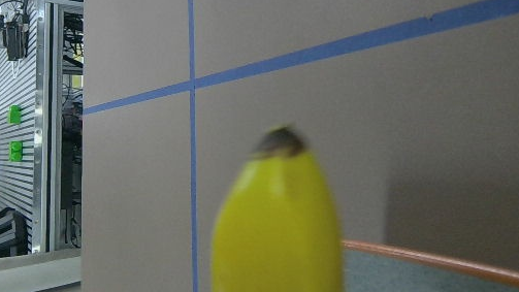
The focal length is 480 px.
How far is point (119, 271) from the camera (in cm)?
62.9
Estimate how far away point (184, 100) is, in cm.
49.0
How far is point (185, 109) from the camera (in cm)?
48.7
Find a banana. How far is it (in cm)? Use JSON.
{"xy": [277, 256], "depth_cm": 13.0}
